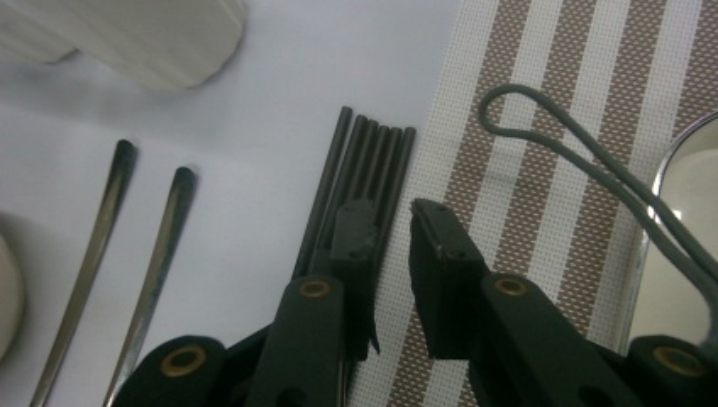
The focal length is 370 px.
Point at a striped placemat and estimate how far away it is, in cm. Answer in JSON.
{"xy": [618, 55], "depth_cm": 13.1}
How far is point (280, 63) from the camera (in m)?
0.152
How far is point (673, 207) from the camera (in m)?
0.120
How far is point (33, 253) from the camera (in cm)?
15.8
